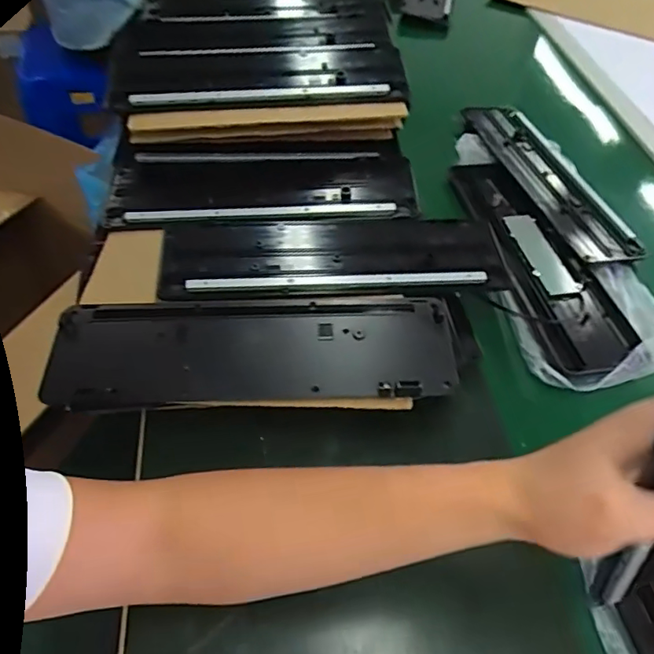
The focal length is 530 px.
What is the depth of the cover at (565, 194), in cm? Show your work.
Endpoints: (480, 107), (621, 261)
Physical size: about 29.7 cm
Apparent size = sqrt((621 - 480)^2 + (261 - 107)^2) = 209 px
Distance from the camera = focal length * physical size / apparent size = 530 * 29.7 / 209 = 75.3 cm
